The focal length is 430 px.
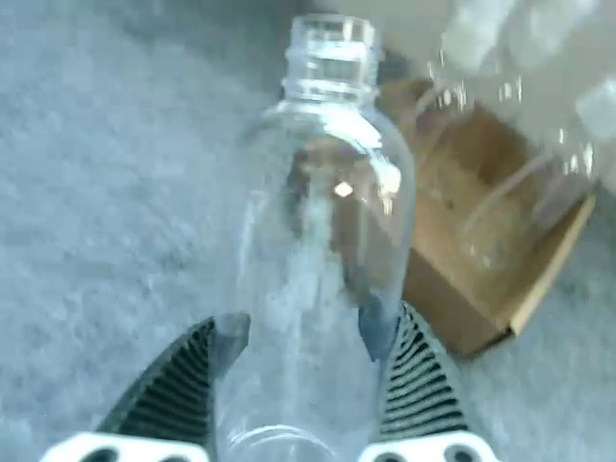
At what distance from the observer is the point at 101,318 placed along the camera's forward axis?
0.671 feet

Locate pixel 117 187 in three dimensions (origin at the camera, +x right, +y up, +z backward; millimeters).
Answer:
(-116, 25, -252)

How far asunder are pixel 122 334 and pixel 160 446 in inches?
5.54

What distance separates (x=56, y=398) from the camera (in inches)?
7.05

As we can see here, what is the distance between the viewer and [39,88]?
0.279 meters

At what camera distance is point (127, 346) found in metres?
0.201

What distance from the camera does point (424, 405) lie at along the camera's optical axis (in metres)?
0.088

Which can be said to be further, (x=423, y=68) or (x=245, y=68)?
(x=423, y=68)

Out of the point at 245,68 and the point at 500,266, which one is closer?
the point at 500,266

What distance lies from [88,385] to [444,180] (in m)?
0.278

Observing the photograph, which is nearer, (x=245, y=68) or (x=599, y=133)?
(x=599, y=133)

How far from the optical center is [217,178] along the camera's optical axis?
279 millimetres

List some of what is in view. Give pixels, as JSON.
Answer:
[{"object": "clear uncapped bottle", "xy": [318, 221]}]

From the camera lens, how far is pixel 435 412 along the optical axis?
0.086 m

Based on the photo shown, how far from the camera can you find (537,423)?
24.2 cm

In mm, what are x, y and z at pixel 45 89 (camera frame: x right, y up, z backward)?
(-176, 92, -280)

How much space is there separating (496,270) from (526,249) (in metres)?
0.039

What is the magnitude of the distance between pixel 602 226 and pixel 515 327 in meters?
0.241
